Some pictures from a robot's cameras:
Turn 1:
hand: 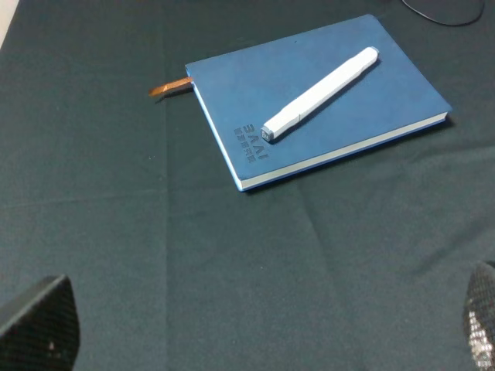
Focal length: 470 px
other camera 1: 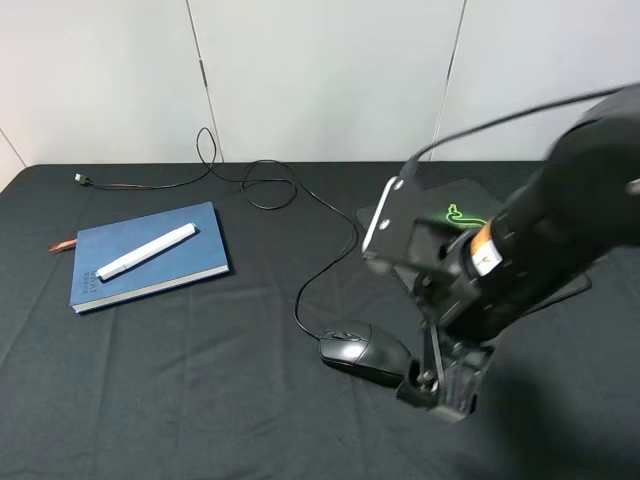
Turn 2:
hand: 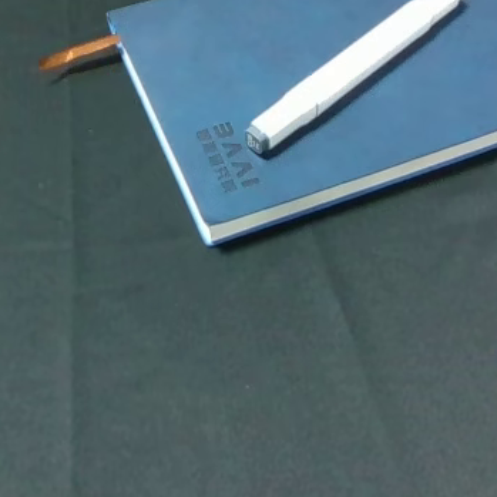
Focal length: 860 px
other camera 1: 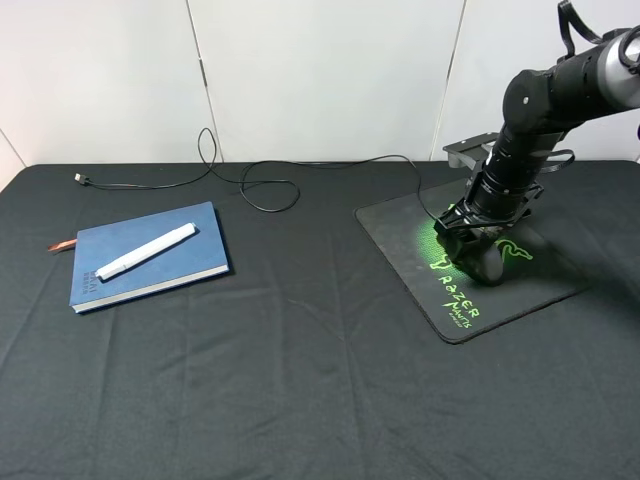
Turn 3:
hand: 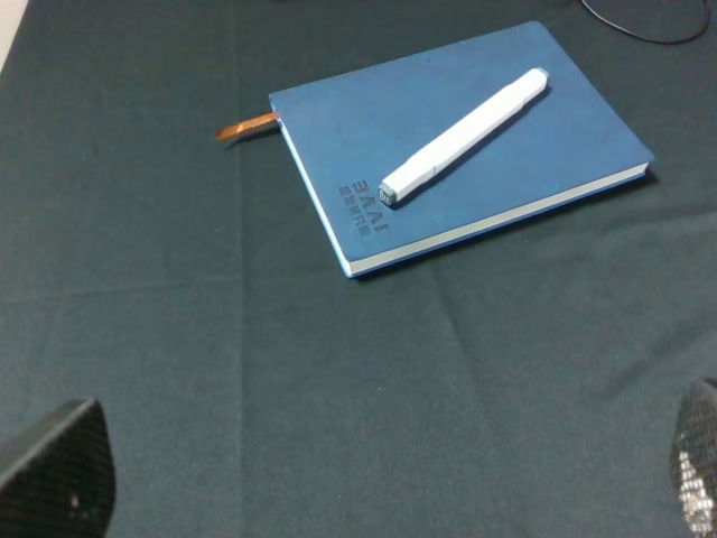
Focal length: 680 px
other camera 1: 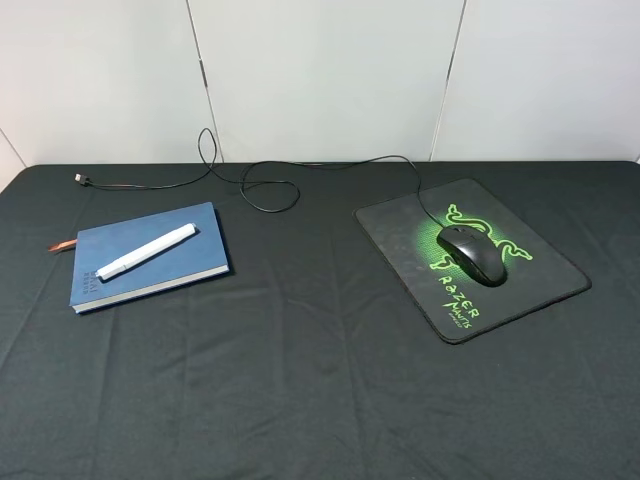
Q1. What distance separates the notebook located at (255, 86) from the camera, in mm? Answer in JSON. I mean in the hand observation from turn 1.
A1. {"estimate_mm": 445}

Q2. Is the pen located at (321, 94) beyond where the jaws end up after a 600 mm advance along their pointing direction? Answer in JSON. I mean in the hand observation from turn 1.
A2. {"estimate": false}

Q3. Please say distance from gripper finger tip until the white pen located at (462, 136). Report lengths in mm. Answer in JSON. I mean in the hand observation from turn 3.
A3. {"estimate_mm": 327}

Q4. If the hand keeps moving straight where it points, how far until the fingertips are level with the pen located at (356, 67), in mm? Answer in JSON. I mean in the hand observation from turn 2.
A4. {"estimate_mm": 320}

